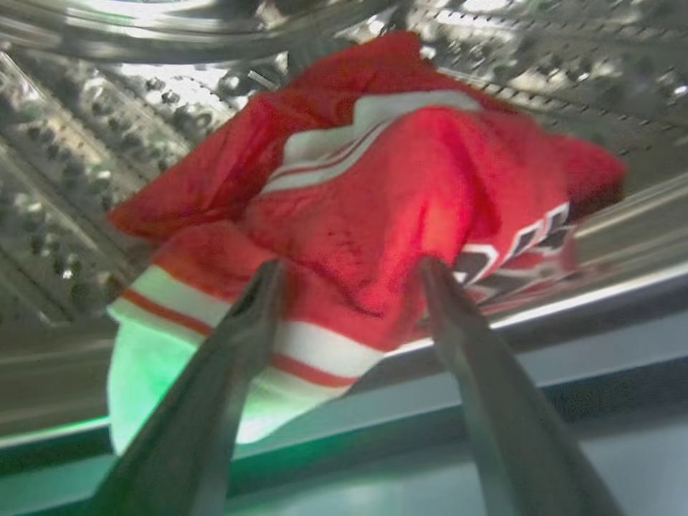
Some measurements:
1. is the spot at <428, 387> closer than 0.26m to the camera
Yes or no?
yes
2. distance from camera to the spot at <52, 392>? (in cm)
Estimated at 11.0cm.
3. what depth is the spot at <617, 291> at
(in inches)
Approximately 4.0in.
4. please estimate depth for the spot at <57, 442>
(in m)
0.104m from the camera.
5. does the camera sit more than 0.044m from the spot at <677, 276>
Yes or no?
yes
